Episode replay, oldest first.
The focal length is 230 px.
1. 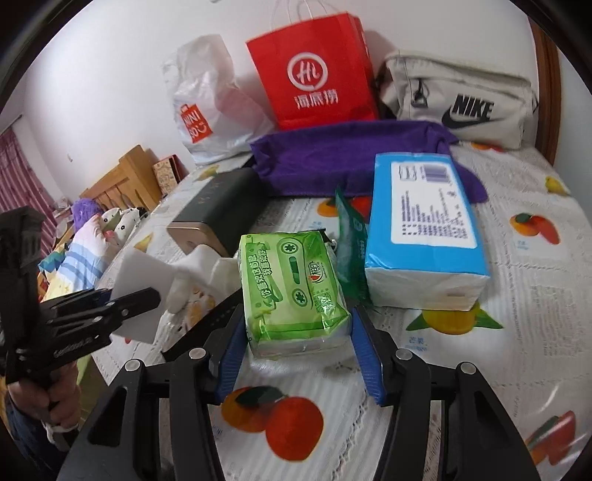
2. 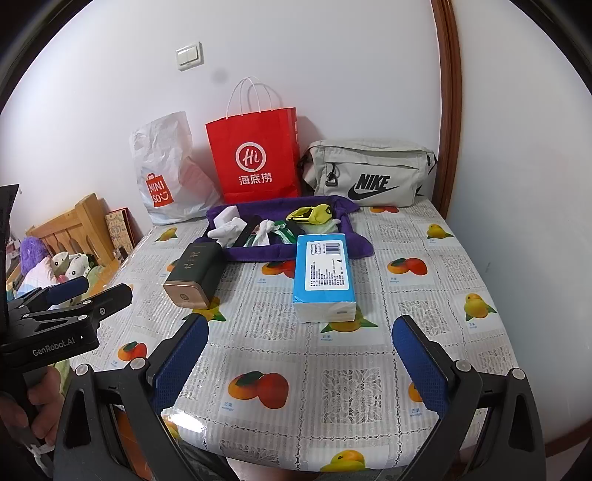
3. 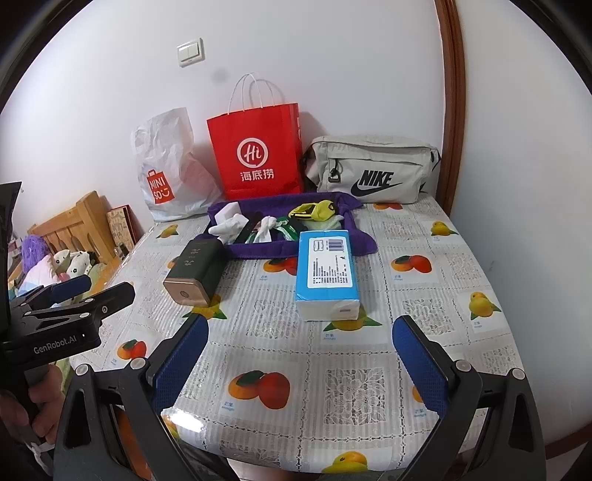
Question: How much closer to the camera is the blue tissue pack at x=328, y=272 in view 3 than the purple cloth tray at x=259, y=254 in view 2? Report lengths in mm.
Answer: 116

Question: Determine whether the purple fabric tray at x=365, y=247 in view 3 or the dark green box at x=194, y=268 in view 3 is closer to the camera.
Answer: dark green box

